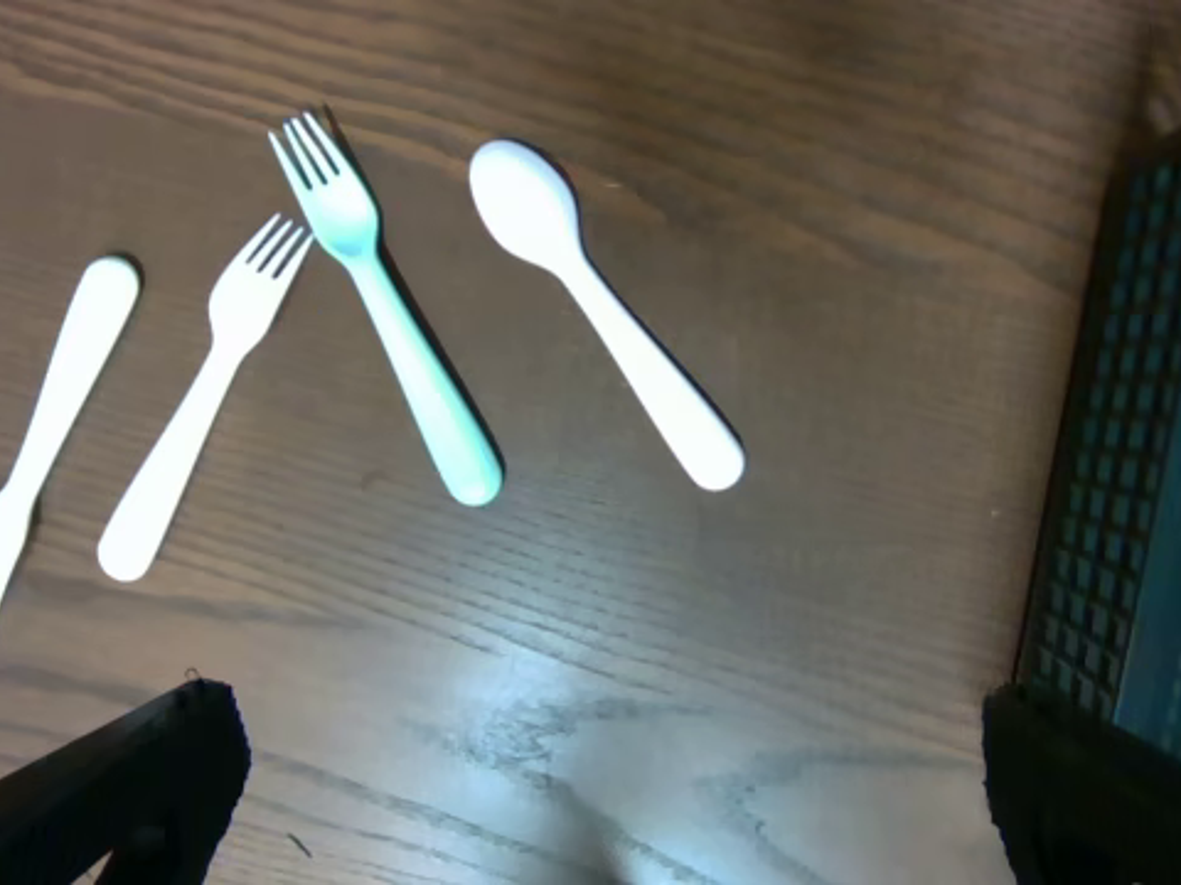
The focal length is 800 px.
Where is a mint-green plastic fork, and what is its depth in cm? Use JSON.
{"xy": [321, 173], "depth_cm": 30.7}
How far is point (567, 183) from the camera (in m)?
0.307
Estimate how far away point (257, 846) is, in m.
0.330
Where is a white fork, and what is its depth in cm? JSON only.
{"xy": [262, 271], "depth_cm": 31.1}
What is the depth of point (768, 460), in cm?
31.1
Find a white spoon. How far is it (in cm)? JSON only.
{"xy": [525, 197], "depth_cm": 30.5}
